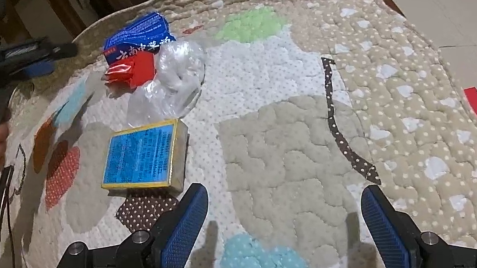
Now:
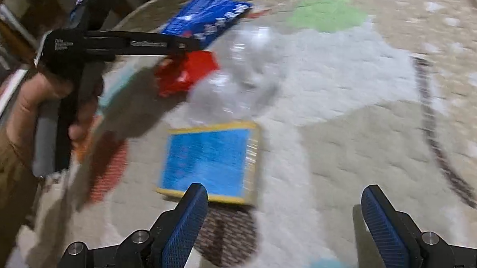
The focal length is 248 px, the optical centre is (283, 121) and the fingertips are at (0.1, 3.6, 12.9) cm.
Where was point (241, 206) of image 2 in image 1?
[167, 193]
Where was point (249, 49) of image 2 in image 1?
[171, 60]
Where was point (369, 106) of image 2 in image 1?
[276, 102]
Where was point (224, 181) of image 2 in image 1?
[154, 173]
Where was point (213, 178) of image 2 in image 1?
[145, 170]
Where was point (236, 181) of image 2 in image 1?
[164, 172]
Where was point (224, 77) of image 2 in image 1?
[154, 84]
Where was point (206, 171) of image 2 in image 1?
[140, 164]
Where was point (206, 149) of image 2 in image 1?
[139, 146]
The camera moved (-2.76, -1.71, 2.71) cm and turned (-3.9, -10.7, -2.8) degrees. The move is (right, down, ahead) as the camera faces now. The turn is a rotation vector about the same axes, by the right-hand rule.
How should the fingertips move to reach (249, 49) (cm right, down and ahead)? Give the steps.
In image 1: (171, 60)
Lens distortion: too large to triangulate
Depth by eye ≈ 18.6 cm
Right of the camera ≈ -2.7 cm
Down from the camera ≈ -5.6 cm
Offset = (right, down, depth) - fingertips = (-2.7, -5.6, 18.6) - (0.1, 3.6, 12.9) = (-2.8, -9.2, 5.7) cm
Between the fingers? no
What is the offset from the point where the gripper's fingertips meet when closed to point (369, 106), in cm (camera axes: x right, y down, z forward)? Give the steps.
In image 1: (276, 102)
Lens distortion: too large to triangulate
Depth by eye ≈ 16.7 cm
Right of the camera ≈ 6.0 cm
Down from the camera ≈ -1.1 cm
Offset = (right, down, depth) - fingertips = (6.0, -1.1, 16.7) - (0.1, 3.6, 12.9) = (5.9, -4.7, 3.8) cm
Between the fingers? no
